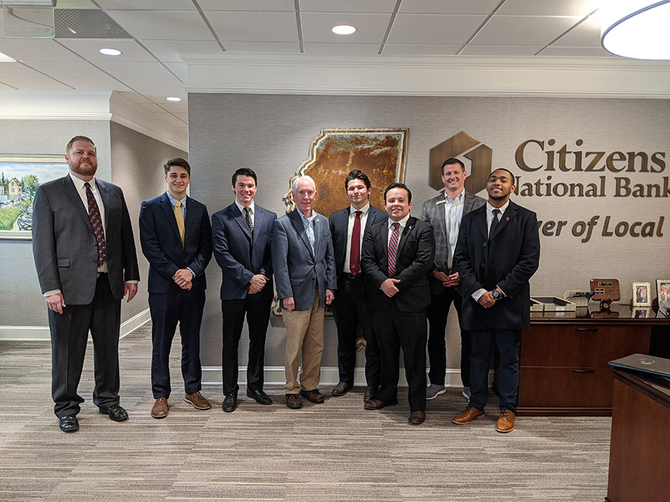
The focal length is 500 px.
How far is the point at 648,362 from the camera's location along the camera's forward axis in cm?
215

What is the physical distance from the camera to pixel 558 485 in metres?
2.61

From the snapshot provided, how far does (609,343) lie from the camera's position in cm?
350

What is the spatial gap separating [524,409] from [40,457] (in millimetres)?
3100

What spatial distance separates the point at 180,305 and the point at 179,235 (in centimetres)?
50

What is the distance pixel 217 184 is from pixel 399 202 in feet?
5.10

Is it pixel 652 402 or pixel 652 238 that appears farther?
pixel 652 238

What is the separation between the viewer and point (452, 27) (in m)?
3.23

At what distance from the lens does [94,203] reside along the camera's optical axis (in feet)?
10.9

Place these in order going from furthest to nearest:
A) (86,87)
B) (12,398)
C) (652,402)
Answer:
(86,87), (12,398), (652,402)

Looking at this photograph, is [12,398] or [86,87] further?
[86,87]

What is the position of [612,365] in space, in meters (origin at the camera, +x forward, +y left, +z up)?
(2.17, -1.21, -0.50)

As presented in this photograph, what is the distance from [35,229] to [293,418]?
209cm

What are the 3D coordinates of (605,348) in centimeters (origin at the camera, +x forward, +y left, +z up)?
(350, -190, -69)

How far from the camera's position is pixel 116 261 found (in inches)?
133

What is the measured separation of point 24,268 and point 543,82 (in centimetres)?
555

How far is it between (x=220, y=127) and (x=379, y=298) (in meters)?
1.89

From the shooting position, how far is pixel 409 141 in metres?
4.03

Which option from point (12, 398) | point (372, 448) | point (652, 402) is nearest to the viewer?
point (652, 402)

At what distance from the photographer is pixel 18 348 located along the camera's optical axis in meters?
5.21

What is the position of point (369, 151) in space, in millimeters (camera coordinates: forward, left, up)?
(4016, -278, 800)

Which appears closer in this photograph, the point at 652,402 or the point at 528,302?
the point at 652,402

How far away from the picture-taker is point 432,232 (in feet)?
11.0
